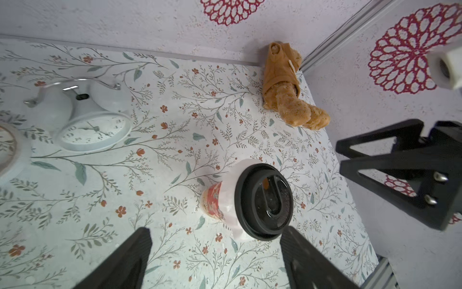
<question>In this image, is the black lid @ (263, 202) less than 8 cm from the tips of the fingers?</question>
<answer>no</answer>
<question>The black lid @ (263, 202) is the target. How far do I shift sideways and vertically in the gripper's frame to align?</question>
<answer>5.4 cm to the right, then 6.2 cm down</answer>
